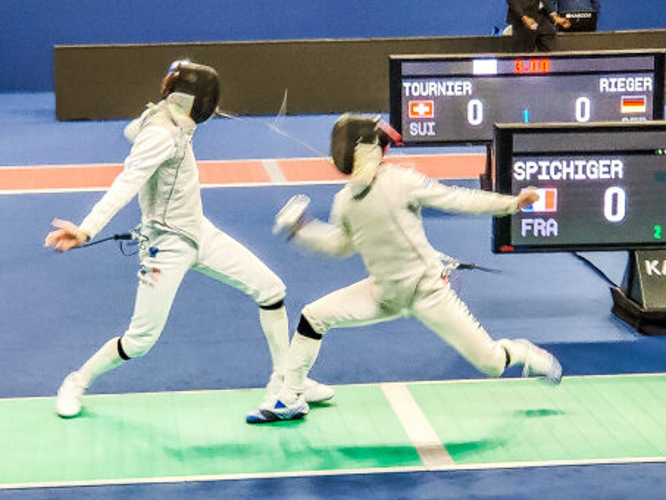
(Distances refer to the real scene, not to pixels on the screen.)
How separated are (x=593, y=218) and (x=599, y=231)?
0.29 ft

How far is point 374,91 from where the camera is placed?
1699 cm

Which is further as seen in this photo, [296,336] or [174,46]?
[174,46]

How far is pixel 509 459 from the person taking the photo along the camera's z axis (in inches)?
240

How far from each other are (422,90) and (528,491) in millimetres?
5708

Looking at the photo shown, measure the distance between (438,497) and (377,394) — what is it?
1.33 metres

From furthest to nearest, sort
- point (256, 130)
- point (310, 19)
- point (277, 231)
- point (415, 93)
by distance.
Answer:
point (310, 19)
point (256, 130)
point (415, 93)
point (277, 231)

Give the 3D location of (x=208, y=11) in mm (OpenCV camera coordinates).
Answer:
(-1792, -3427, 19069)

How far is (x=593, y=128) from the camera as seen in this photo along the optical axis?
7708 mm

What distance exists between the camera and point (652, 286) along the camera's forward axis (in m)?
8.00

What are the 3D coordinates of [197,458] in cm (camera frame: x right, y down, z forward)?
(-62, 96, 612)

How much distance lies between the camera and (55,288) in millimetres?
9020

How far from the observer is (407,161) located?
1319cm

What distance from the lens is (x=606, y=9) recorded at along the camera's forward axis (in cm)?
1992

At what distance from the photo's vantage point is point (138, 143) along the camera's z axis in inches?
245

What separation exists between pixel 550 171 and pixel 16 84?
42.0 ft

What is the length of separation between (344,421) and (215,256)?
103cm

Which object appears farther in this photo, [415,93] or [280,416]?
[415,93]

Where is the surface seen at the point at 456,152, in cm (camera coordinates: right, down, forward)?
(128, -101, 1383)

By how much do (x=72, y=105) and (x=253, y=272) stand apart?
34.9 ft

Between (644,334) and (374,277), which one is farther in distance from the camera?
(644,334)

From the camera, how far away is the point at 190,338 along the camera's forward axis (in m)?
7.97

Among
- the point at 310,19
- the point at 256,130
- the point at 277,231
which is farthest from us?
the point at 310,19
